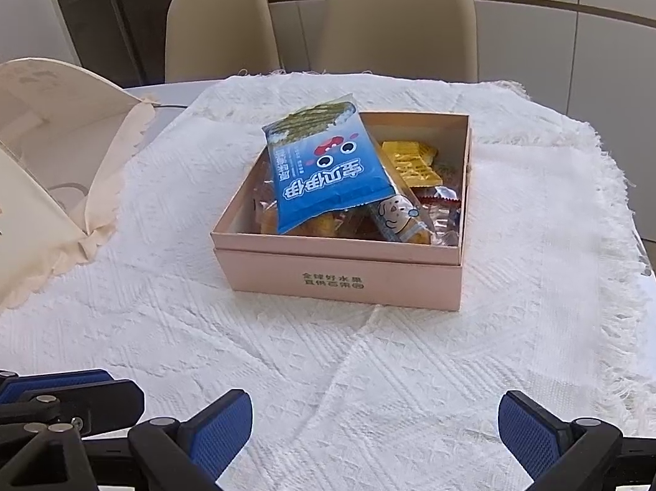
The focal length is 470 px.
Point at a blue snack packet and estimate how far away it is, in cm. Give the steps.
Position in the image: (327, 165)
Edge pixels: (273, 178), (374, 143)
Size in the image = √((374 - 273)² + (178 - 143)²) = 107 px
Actual size ≈ 8.7 cm
Depth = focal length × actual size / size in the image = 470 × 8.7 / 107 = 38.2 cm
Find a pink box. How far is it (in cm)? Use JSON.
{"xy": [406, 275], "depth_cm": 34.2}
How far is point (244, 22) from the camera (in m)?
1.205
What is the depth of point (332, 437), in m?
0.301
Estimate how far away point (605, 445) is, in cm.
7.9
